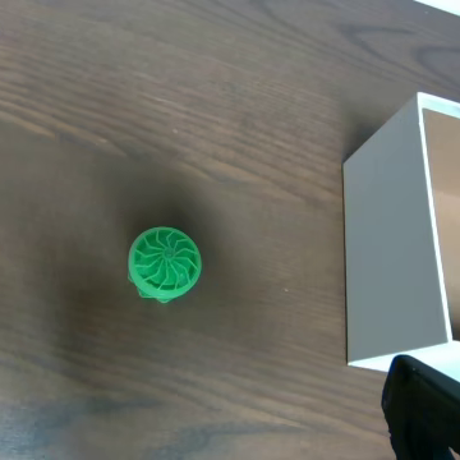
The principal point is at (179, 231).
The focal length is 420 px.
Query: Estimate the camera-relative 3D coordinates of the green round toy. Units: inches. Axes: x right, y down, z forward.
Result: (-0.4, 0.7, 11.4)
